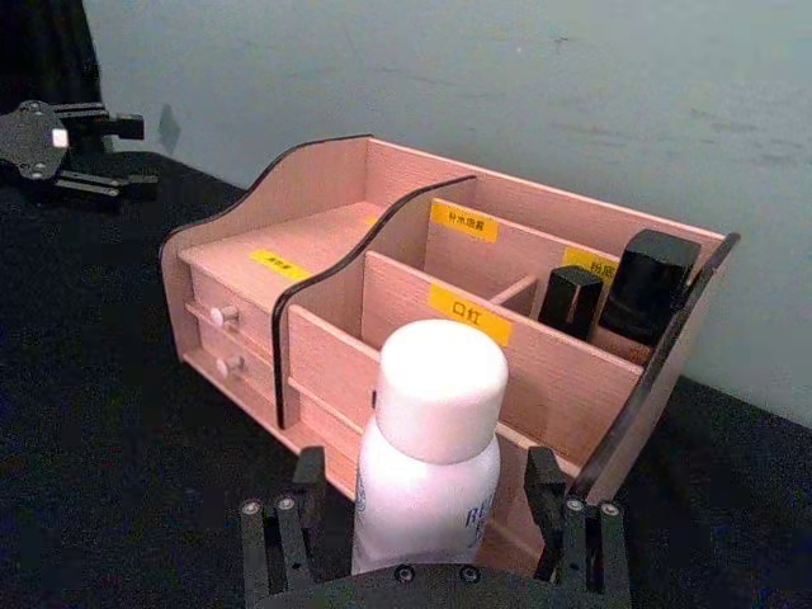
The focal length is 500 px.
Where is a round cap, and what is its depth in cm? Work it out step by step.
Position in the image: (444, 371)
Endpoints: (425, 461), (453, 320)
Size in pixels = sqrt((453 - 425)**2 + (461 - 320)**2) = 144 px
Actual size ~ 4.0 cm
Depth = focal length * actual size / size in pixels = 500 * 4.0 / 144 = 13.9 cm
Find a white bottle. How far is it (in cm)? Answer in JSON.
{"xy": [429, 449], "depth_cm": 13.2}
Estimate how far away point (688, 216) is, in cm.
36.6
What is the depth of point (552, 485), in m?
0.146
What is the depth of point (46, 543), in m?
0.234
